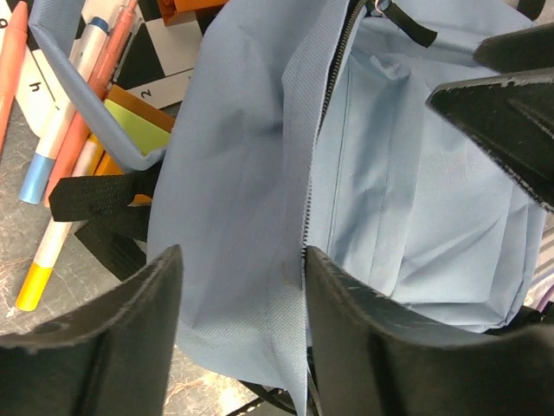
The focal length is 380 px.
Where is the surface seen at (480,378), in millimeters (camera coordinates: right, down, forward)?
(22, 18, 42)

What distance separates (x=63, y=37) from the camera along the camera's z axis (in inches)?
7.92

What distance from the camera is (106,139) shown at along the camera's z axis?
19.5 centimetres

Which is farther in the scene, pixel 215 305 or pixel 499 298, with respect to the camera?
pixel 499 298

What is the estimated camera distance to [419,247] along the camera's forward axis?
0.346 meters

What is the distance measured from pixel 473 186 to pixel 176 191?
0.276 meters

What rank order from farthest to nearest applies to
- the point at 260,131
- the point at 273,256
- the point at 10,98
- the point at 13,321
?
the point at 13,321, the point at 10,98, the point at 260,131, the point at 273,256

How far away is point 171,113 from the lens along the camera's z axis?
26.4cm

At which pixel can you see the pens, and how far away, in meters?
[6,113], 0.208 meters

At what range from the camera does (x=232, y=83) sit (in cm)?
18.6

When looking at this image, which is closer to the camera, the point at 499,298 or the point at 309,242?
the point at 309,242

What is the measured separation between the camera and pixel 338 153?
0.315 m

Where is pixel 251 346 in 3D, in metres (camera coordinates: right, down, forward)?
(-0.012, 0.065, 0.176)

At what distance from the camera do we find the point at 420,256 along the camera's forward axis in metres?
0.349

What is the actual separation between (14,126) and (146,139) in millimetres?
81

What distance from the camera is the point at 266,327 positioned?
0.160 metres

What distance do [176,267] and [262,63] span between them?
0.373 ft

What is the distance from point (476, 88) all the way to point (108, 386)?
0.633ft
